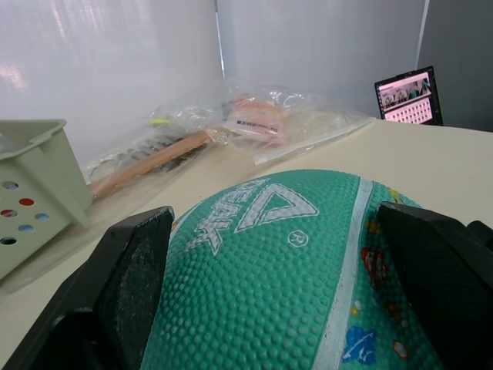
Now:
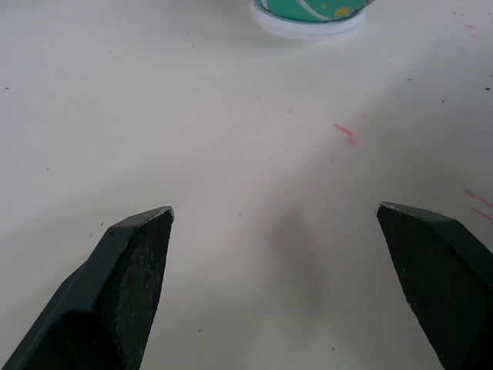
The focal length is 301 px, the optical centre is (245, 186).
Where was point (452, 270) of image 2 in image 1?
on the gripper
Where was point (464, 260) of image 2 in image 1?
on the gripper
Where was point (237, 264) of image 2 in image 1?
out of view
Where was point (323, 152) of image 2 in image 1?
out of view
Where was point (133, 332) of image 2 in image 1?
on the gripper
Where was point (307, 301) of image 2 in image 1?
out of view
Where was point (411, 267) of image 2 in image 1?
on the gripper
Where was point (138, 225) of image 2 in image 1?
on the gripper
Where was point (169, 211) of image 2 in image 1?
on the gripper
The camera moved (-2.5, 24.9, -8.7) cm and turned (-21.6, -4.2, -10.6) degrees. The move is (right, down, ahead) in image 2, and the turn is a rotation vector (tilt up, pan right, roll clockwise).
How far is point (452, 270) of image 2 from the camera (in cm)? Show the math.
In image 1: it moves with the camera, so can't triangulate
Depth by eye: about 6.6 cm
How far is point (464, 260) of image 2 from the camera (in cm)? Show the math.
In image 1: it moves with the camera, so can't triangulate
Depth by eye: about 6.3 cm
